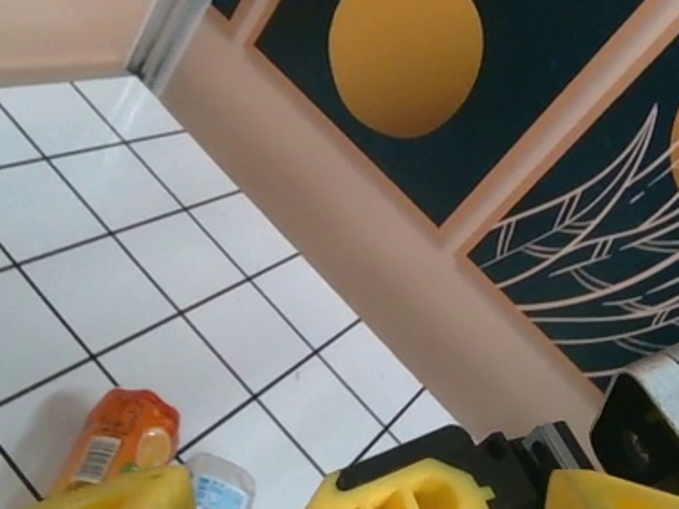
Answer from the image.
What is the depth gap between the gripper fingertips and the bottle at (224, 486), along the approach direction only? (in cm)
28.2 cm
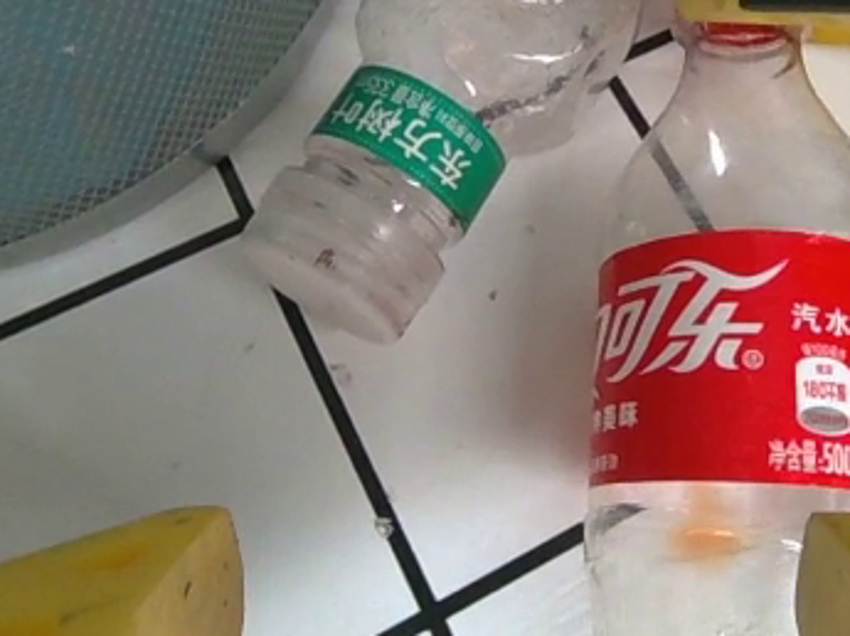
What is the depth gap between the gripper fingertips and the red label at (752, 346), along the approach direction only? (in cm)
7.2 cm
